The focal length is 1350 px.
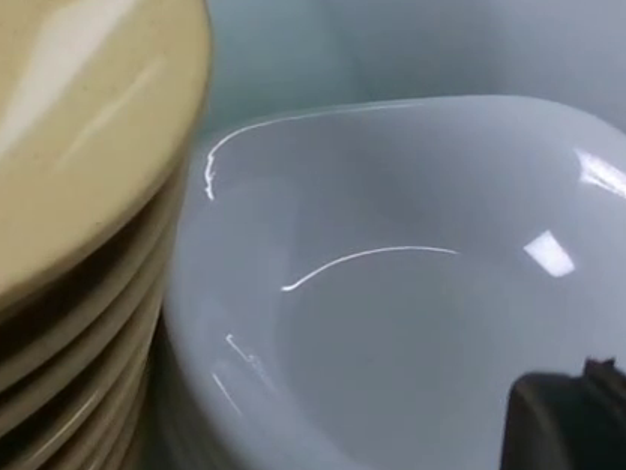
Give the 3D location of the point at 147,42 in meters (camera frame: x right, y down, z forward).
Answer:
(-0.032, -0.038, 0.267)

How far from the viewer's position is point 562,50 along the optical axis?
387 millimetres

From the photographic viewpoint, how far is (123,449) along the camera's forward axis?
28.1 cm

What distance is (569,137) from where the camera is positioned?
13.87 inches

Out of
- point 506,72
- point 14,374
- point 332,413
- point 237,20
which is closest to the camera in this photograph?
point 14,374

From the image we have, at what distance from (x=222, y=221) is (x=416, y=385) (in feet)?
0.191

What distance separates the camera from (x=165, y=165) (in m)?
0.220

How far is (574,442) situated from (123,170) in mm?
136

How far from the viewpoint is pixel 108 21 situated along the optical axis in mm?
282

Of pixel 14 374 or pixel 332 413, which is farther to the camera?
pixel 332 413

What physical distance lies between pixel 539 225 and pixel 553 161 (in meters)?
0.017

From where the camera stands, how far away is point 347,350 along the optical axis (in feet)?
1.063

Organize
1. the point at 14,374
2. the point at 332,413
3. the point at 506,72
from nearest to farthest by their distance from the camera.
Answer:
the point at 14,374
the point at 332,413
the point at 506,72

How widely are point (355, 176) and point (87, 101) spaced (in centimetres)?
9.0

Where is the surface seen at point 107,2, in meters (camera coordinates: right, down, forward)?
(-0.043, -0.050, 0.284)

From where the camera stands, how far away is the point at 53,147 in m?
0.281

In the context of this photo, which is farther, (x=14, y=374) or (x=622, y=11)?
(x=622, y=11)

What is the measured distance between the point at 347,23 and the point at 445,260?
19.8 centimetres

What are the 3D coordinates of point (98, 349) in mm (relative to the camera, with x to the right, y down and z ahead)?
(-36, 20, 230)

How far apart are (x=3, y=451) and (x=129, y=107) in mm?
70

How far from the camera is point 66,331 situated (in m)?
0.215

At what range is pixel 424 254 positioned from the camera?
13.66 inches
